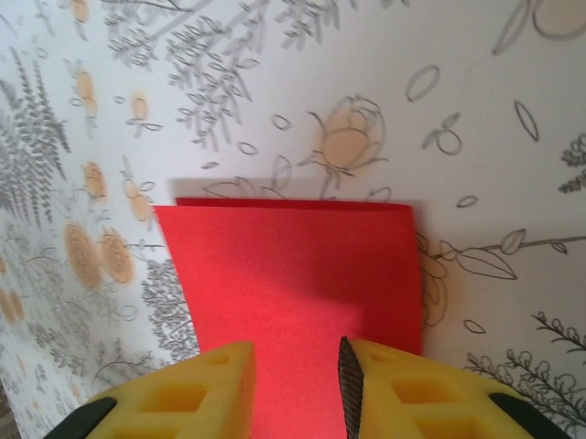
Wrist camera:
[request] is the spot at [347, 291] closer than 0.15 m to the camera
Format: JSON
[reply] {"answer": true}
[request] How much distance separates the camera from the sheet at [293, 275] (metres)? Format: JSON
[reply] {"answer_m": 0.114}
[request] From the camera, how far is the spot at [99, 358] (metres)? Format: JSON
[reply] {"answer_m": 0.230}
